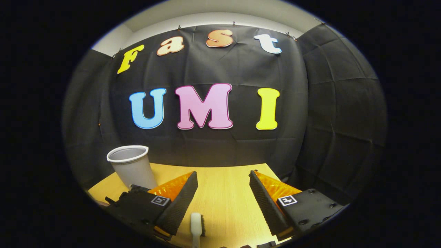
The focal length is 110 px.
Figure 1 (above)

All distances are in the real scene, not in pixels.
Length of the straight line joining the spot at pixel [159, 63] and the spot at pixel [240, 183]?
39.9 inches
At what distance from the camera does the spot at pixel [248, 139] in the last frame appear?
27.5 inches
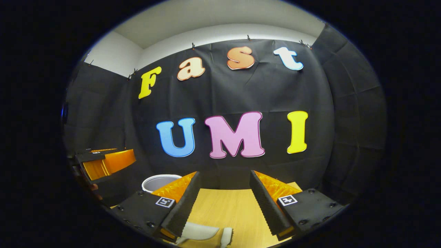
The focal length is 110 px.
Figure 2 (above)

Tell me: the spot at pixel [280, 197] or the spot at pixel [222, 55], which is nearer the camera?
The spot at pixel [280, 197]
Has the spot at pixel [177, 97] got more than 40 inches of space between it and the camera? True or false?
False
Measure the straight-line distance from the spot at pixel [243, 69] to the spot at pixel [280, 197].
22.4 inches
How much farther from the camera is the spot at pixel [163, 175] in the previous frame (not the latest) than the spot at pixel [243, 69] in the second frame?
3.8 inches
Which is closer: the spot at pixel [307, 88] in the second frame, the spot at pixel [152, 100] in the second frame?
The spot at pixel [307, 88] in the second frame
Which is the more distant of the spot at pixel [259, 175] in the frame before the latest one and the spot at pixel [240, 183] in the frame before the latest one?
The spot at pixel [240, 183] in the frame before the latest one
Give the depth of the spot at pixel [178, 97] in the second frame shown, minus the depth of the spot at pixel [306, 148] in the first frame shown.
-5.4 inches
